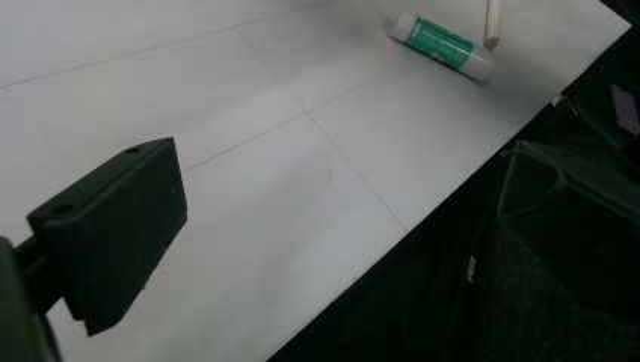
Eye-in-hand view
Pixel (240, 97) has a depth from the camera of 220 millimeters.
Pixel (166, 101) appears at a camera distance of 201 millimeters.
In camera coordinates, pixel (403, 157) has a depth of 237 millimeters.
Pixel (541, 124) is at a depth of 324 millimeters.
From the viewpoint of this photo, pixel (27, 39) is 193 millimeters away.
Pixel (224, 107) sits 212 millimeters from the camera.
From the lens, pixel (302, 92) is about 238 millimeters away.
